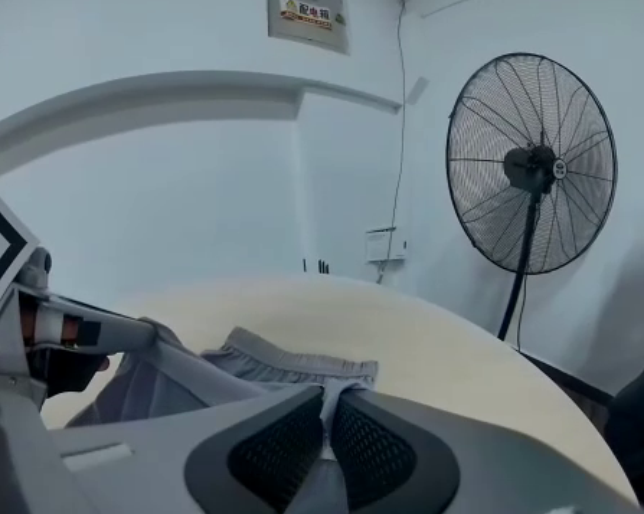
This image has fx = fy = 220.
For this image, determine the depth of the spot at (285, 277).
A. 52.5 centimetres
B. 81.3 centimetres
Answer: A
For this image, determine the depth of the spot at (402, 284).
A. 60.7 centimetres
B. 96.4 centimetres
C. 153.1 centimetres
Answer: C
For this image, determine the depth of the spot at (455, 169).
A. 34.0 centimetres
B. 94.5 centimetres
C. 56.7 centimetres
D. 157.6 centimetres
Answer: C
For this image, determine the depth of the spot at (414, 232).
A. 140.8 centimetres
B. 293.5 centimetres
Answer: A
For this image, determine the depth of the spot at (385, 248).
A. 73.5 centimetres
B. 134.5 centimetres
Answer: B
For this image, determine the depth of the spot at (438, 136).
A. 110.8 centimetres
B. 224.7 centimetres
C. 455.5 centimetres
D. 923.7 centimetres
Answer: A
